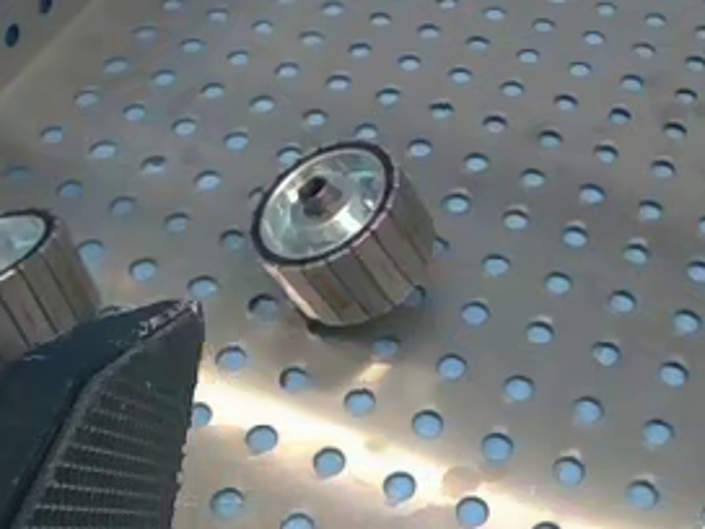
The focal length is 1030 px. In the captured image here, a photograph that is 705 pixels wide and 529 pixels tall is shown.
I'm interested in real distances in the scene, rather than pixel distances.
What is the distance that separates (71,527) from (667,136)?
0.237 m

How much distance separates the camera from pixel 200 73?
0.949 ft

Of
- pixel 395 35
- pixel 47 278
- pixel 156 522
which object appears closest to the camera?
pixel 156 522

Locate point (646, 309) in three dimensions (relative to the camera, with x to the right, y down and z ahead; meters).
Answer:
(0.070, 0.011, 0.239)

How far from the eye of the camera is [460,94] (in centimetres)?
28.4

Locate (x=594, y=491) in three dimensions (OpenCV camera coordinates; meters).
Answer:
(0.050, 0.047, 0.211)

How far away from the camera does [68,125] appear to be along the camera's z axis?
27.6 centimetres

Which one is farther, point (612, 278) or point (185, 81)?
point (185, 81)

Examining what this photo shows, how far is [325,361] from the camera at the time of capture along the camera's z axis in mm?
232

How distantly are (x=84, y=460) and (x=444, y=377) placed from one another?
16.0 cm

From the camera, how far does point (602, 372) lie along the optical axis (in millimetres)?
228

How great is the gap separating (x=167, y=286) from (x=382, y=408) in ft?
0.196

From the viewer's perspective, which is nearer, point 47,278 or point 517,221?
point 47,278

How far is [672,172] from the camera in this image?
10.57 inches

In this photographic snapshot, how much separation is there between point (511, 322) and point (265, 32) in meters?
0.122

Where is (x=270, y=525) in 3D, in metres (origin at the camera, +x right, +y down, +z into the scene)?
(-0.016, 0.052, 0.208)

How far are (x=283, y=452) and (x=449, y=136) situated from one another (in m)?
0.102

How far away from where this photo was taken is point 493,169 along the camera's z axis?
26.7cm

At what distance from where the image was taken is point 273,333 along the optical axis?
236 millimetres

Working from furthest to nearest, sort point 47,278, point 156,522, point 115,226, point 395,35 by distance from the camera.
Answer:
point 395,35, point 115,226, point 47,278, point 156,522

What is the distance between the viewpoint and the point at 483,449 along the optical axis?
0.218 metres

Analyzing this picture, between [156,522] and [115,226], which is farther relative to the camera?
[115,226]

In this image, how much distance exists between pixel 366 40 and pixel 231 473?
0.140 meters
